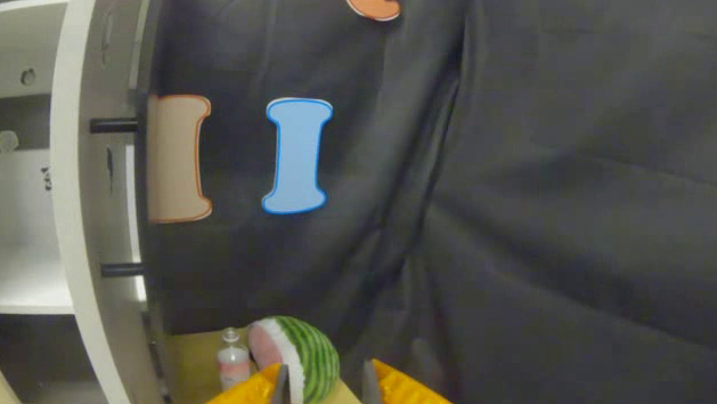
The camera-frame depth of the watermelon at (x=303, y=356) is 609 mm.
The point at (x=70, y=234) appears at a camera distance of 128 mm.
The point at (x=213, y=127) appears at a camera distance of 619 mm.
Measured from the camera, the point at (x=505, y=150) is 685 mm away.
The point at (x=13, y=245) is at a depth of 440 mm.
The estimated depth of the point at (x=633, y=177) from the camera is 474 mm.
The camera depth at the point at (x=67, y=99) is 115 mm.
